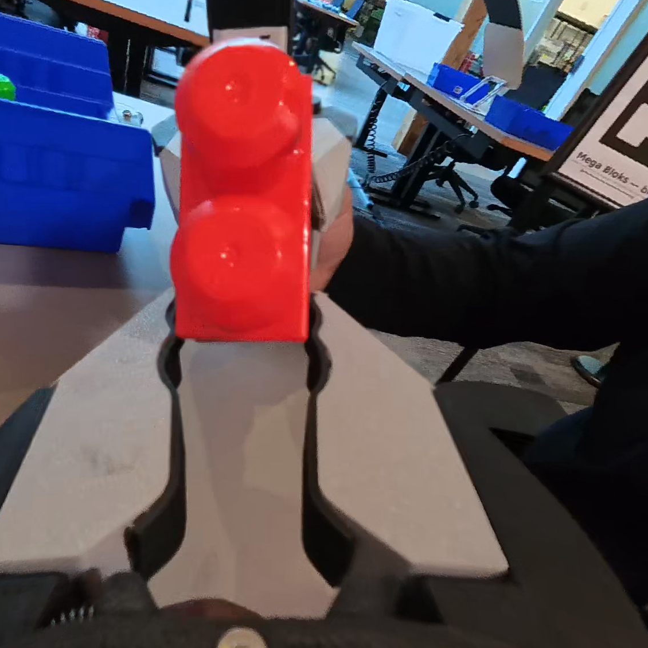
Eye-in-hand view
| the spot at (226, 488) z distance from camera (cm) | 23 |
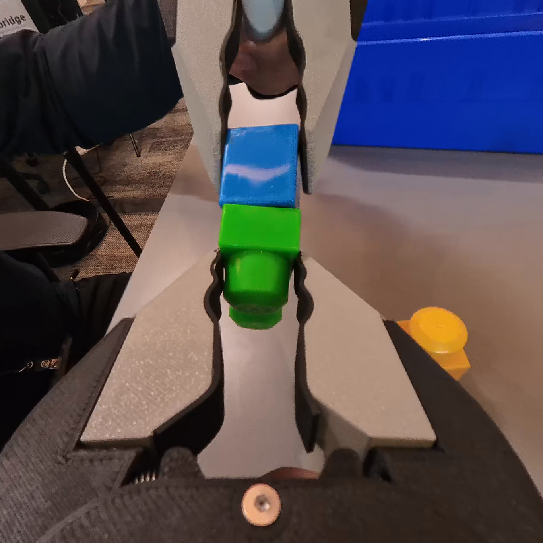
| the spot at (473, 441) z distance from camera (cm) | 6 |
